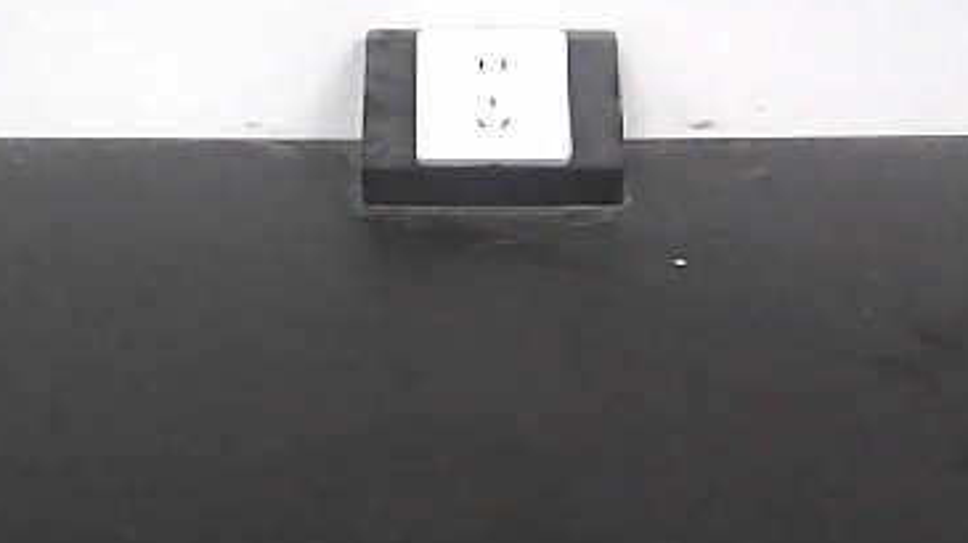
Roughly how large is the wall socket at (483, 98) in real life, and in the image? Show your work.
True size ≈ 8.5 cm
Edges: (417, 98), (568, 98)
Apparent size = 568 − 417 = 151 px
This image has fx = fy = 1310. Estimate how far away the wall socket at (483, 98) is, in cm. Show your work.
Depth = focal length × true size ÷ apparent size = 1310 × 8.5 ÷ 151 = 73.7 cm
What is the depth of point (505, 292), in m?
0.659
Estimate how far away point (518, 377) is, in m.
0.600
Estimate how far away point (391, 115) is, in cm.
73.3
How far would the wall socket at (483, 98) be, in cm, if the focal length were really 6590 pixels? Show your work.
Depth = focal length × true size ÷ apparent size = 6590 × 8.5 ÷ 151 = 371.0 cm
